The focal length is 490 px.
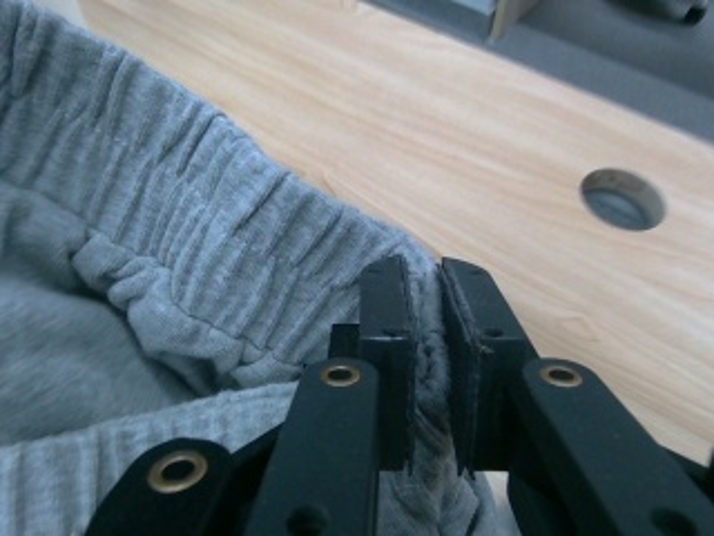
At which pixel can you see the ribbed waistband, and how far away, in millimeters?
[195, 269], 162 millimeters

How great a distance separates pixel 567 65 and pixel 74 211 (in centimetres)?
150.7

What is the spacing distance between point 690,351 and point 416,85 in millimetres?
235

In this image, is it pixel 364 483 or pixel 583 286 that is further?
pixel 583 286

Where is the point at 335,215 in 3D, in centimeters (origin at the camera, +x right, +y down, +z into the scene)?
(-0.6, -1.5, 14.0)

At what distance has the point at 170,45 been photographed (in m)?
0.363

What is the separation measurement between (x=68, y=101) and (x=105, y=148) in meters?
0.019

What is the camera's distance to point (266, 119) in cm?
31.7

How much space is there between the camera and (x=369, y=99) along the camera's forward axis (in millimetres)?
330

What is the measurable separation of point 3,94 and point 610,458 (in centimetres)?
19.6

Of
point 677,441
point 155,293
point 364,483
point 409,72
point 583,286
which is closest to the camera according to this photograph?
point 364,483

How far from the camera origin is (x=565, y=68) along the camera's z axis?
136.6cm

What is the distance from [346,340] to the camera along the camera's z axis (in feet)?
0.292

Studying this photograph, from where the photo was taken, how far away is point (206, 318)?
16.3 centimetres

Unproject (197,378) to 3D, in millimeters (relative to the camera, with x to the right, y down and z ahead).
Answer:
(-55, 38, 169)

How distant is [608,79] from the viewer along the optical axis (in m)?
1.339

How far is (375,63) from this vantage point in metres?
0.353

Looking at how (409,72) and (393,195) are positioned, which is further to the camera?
(409,72)
